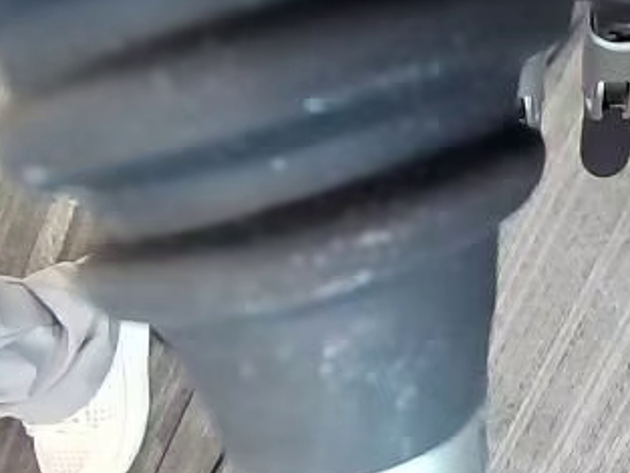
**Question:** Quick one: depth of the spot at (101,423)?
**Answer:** 0.73 meters

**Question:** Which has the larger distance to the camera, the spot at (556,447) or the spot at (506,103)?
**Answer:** the spot at (556,447)

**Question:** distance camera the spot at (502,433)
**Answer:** 0.58 meters

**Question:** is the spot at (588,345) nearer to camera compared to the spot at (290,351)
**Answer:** no

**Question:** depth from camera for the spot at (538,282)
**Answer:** 0.57 meters

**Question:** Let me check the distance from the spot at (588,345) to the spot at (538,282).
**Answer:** 0.08 meters

